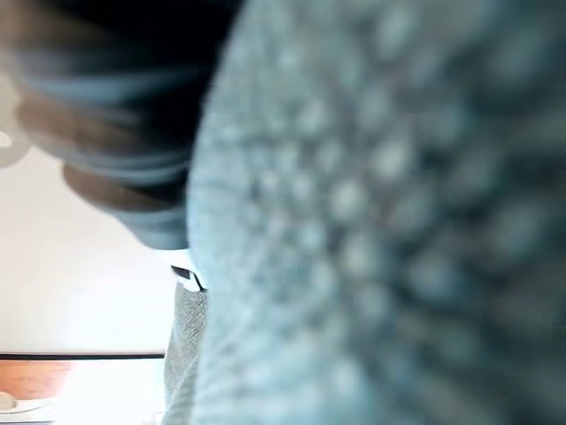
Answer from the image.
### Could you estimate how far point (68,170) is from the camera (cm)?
It's about 6.8 centimetres away.

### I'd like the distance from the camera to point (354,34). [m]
Looks like 0.034 metres.

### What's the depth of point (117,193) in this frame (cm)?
6.7 centimetres.

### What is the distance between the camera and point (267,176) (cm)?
The camera is 4.4 centimetres from point (267,176).

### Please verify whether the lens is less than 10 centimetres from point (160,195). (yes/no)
yes

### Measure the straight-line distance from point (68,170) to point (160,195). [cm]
~2.4 centimetres

